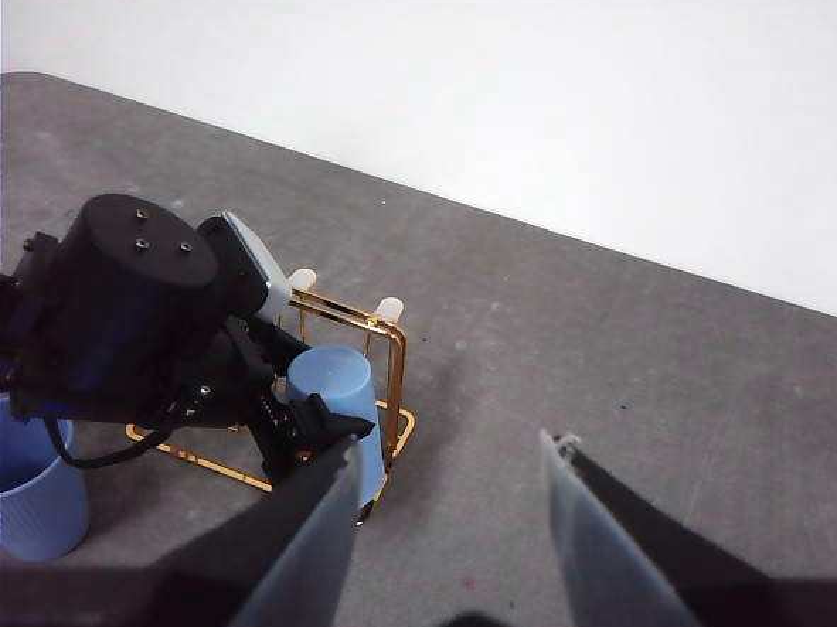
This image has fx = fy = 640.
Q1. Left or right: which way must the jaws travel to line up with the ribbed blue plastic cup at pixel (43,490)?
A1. left

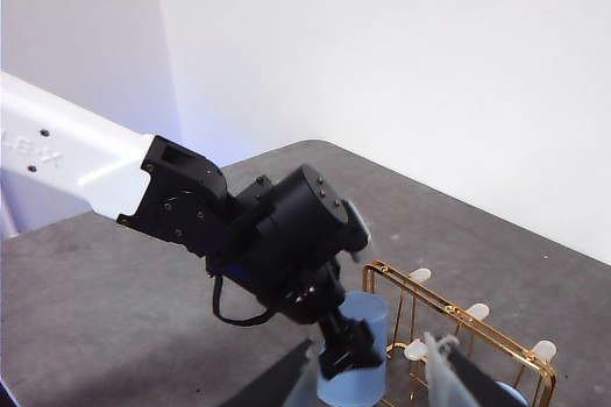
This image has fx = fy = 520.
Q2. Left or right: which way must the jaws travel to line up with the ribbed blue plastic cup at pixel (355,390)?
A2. left

